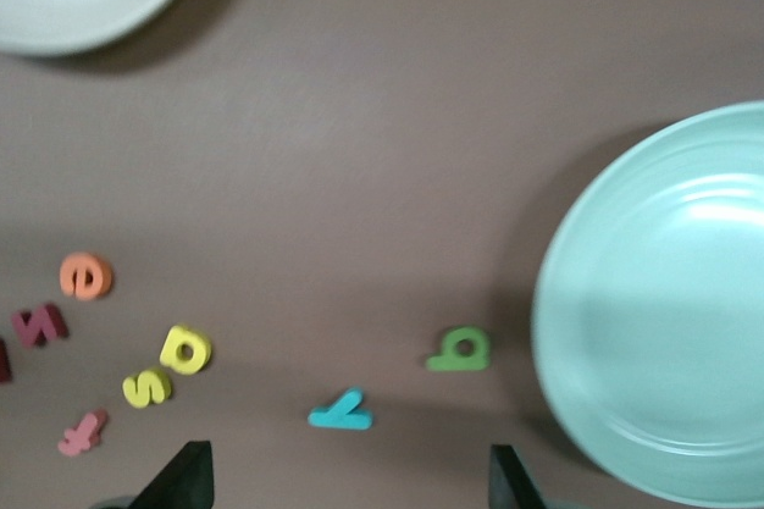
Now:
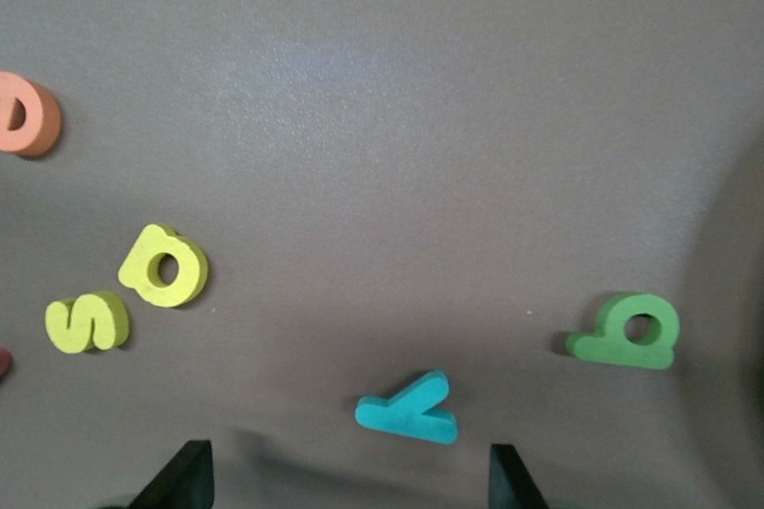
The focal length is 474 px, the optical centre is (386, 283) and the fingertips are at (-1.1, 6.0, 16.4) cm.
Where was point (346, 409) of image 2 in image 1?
[304, 418]
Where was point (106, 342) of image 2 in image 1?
[160, 398]
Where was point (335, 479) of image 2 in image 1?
[304, 460]
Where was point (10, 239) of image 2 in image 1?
[95, 347]
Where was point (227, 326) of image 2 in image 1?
[227, 379]
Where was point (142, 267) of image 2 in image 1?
[172, 352]
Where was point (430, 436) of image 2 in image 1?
[354, 426]
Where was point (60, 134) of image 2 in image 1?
[113, 283]
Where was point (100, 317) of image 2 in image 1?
[154, 384]
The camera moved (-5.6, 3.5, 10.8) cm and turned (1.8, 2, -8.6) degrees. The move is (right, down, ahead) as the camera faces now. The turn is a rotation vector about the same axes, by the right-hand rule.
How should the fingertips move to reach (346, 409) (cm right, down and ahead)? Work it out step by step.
Match in image 1: (304, 418)
Lens distortion: small
With the camera's turn undone = (304, 418) rotated by (-1.8, -2, 8.6) degrees = (265, 420)
Disparity in x = 265 - 346 = -81 px
Pixels from centre = 265 - 386 = -121 px
Depth = (focal length × move right - pixels from centre × move ahead) / disparity = (474 × (-5.6) - (-121) × 10.8) / (-81) = (-2654.4 - (-1306.8)) / (-81) = -1347.6 / (-81) = 16.6 cm
Right of the camera = (x - centre x) × depth / focal length = (346 - 386) × 16.6 / 474 = -1.4 cm
Down from the camera = (y - centre y) × depth / focal length = (409 - 283) × 16.6 / 474 = 4.4 cm
Offset = (right, down, depth) - fingertips = (-1.4, 4.4, 16.6) - (-1.1, 6.0, 16.4) = (-0.3, -1.6, 0.2) cm
Is that point where the fingertips would close? maybe
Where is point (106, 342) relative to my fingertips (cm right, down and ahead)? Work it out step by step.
Match in image 1: (160, 398)
Lens distortion: small
With the camera's turn undone = (160, 398) rotated by (-1.8, -2, 8.6) degrees = (121, 379)
Disparity in y = 379 - 342 = 37 px
Pixels from centre = 379 - 283 = 96 px
Depth = (focal length × move down - pixels from centre × move ahead) / disparity = (474 × 3.5 - 96 × 10.8) / 37 = (1659 - 1036.8) / 37 = 622.2 / 37 = 16.8 cm
Right of the camera = (x - centre x) × depth / focal length = (106 - 386) × 16.8 / 474 = -9.9 cm
Down from the camera = (y - centre y) × depth / focal length = (342 - 283) × 16.8 / 474 = 2.1 cm
Offset = (right, down, depth) - fingertips = (-9.9, 2.1, 16.8) - (-1.1, 6.0, 16.4) = (-8.8, -3.9, 0.4) cm
Is that point where the fingertips would close? no
